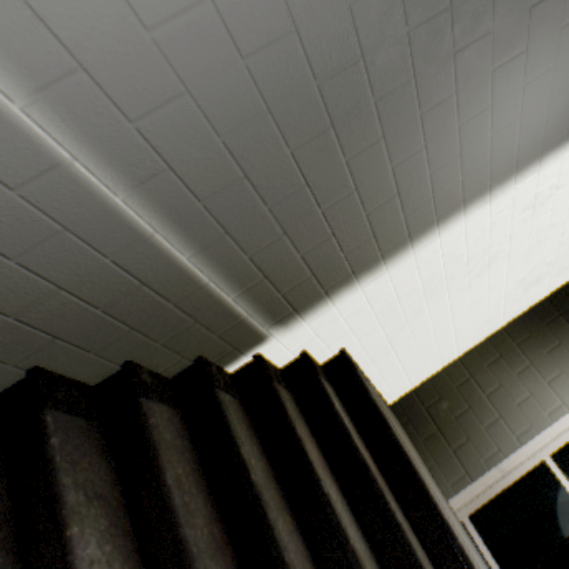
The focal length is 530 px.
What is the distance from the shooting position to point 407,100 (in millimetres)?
1774

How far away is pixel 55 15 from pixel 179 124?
417mm

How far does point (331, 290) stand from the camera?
264 centimetres

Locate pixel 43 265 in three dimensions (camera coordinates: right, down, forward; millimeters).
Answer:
(-692, -72, 1683)

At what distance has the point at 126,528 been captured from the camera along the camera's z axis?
2020 millimetres

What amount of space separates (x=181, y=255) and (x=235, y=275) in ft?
1.00

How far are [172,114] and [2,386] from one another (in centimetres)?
121

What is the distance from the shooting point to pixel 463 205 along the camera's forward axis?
8.51ft

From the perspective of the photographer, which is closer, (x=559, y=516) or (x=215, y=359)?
(x=215, y=359)

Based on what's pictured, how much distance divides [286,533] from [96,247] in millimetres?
1346

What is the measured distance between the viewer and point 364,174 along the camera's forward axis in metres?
2.01

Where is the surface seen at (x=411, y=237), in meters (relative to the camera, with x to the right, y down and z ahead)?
(0.64, -0.24, 2.59)

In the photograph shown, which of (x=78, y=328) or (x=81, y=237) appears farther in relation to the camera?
(x=78, y=328)

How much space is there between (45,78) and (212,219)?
0.73 m

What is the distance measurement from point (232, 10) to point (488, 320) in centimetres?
380

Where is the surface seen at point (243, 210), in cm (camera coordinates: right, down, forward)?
(-13, -27, 187)

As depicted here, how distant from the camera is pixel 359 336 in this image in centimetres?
329

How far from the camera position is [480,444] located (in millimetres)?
4500

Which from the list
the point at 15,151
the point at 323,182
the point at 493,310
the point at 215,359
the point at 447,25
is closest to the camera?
the point at 15,151

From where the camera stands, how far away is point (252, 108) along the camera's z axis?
1521mm

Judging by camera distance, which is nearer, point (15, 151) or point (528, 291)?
point (15, 151)

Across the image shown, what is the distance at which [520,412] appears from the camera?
447 cm

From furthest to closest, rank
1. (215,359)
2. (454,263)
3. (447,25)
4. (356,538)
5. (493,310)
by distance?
(493,310) > (454,263) > (215,359) > (356,538) > (447,25)
